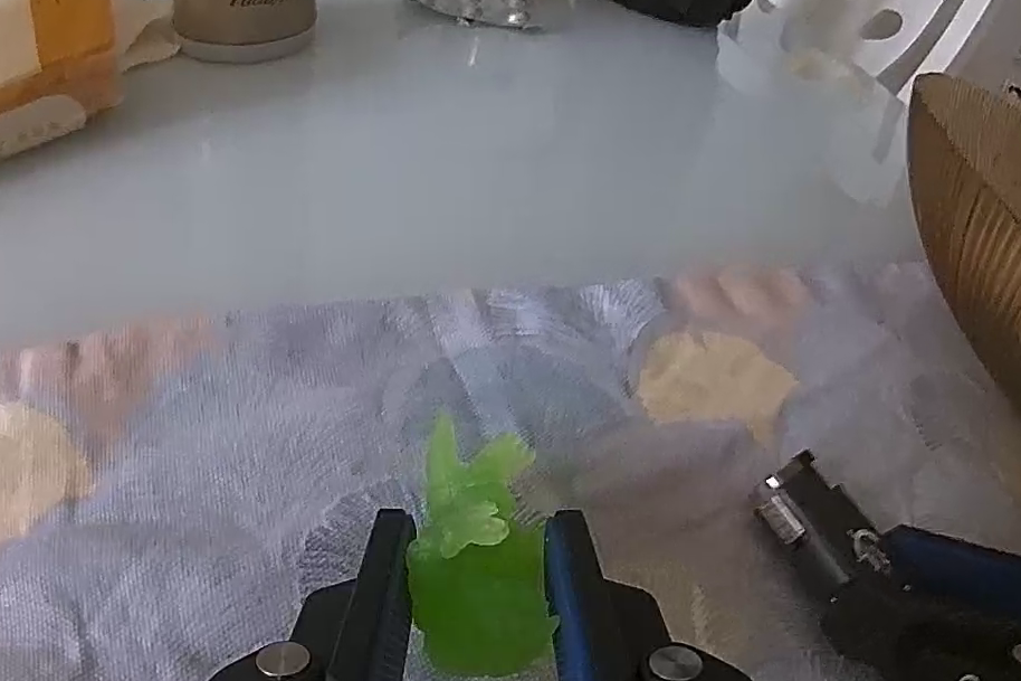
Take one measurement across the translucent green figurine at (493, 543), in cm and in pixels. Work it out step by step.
Physical size: about 2.3 cm
Opposite edges: (407, 551), (543, 539)
Size in the image = sqrt((543 - 407)^2 + (551 - 539)^2) = 137 px
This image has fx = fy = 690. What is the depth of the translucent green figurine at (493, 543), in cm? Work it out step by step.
Distance = focal length * physical size / size in the image = 690 * 2.3 / 137 = 11.6 cm
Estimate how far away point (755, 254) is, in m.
0.243
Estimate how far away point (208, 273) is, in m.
0.184
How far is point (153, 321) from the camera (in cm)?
16.5
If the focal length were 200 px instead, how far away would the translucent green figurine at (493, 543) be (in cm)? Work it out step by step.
Distance = focal length * physical size / size in the image = 200 * 2.3 / 137 = 3.4 cm
